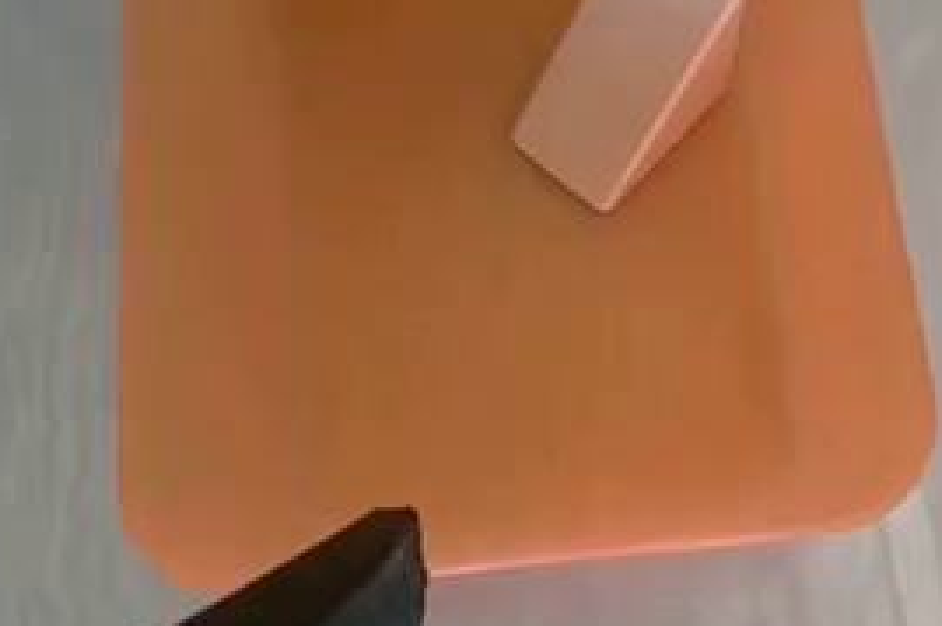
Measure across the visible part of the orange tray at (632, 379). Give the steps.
True size ≈ 12.6 cm
Edge pixels: (124, 169), (887, 169)
Size in pixels = 887 − 124 = 763 px
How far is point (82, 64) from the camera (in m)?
0.267
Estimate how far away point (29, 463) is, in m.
0.243
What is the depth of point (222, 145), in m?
0.235
